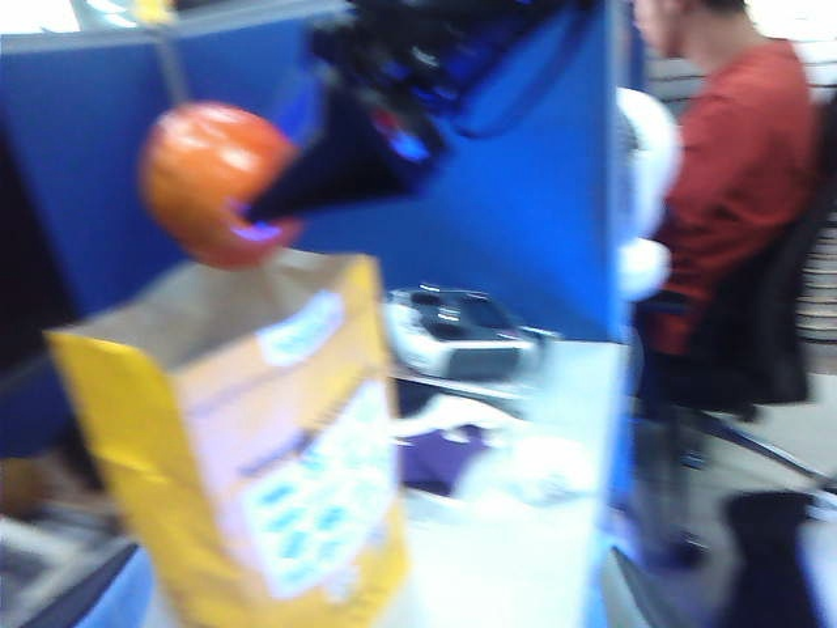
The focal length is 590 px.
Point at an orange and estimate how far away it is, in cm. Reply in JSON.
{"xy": [211, 177], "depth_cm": 26.9}
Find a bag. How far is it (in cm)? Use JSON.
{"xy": [263, 433], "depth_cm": 30.5}
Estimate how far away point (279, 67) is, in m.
0.811
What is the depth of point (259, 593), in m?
0.334
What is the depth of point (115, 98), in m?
0.768
